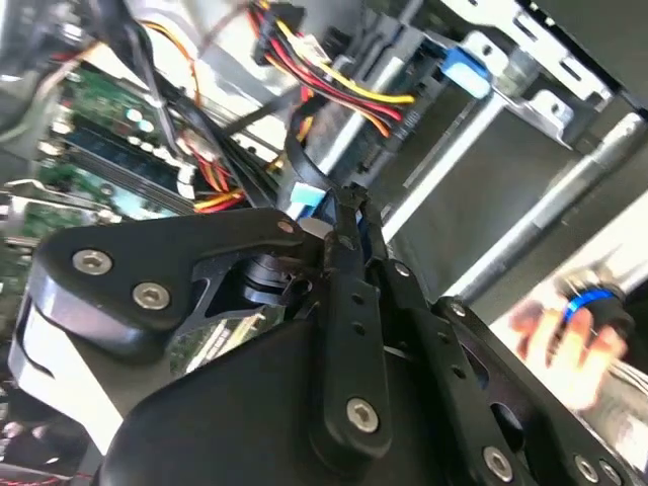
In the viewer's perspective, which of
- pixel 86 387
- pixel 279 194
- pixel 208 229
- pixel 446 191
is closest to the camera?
pixel 86 387

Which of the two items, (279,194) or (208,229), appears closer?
(208,229)

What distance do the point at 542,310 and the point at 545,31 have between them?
1.166 ft

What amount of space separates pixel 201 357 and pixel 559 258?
260 millimetres

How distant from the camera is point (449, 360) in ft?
0.28

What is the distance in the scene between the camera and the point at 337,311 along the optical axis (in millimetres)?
82

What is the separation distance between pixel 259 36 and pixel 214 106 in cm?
15.5

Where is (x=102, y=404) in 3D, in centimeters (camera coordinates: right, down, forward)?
(-3.5, 2.6, 6.3)

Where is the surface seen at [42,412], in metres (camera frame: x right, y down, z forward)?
(-0.211, 0.129, 0.299)

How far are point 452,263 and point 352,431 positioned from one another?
0.597 feet

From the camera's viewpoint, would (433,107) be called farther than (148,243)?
Yes

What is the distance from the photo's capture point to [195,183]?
0.819ft

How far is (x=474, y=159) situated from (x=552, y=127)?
0.10 metres

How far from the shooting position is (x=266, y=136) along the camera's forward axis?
305 mm

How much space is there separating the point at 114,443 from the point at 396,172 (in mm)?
137

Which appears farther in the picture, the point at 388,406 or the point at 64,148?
the point at 64,148

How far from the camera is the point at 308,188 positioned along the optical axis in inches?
6.40

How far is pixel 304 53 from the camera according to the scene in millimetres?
150

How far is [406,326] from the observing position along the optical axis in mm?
98

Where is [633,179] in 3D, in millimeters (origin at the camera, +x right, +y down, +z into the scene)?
(115, -23, 146)

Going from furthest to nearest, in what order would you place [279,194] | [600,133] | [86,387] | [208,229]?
[279,194] → [600,133] → [208,229] → [86,387]

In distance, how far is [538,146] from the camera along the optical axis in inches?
7.72

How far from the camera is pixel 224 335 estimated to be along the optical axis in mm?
306
